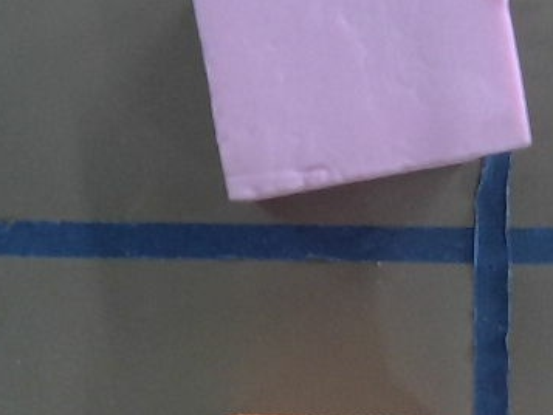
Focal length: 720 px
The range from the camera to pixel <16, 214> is 19.7 centimetres.
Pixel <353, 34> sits 13.6 centimetres from the camera.
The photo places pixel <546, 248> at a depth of 19.2 centimetres.
